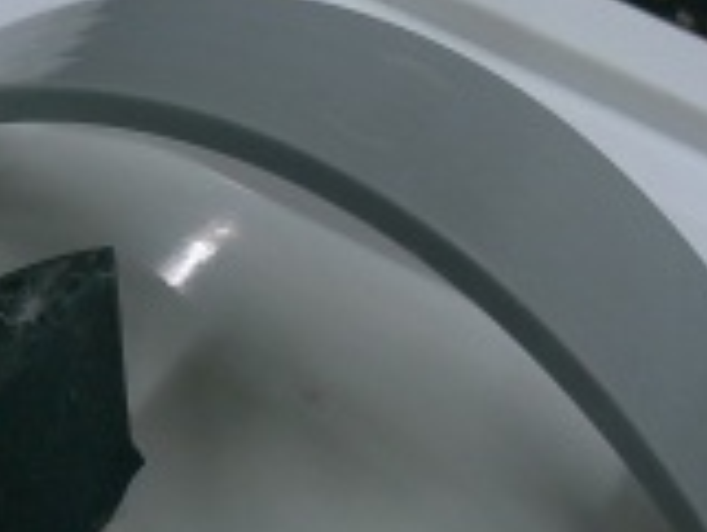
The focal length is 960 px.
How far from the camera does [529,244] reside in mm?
85

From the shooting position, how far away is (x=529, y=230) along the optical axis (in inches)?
3.42

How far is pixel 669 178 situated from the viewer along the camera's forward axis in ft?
0.572

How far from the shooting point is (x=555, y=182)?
9.4 cm
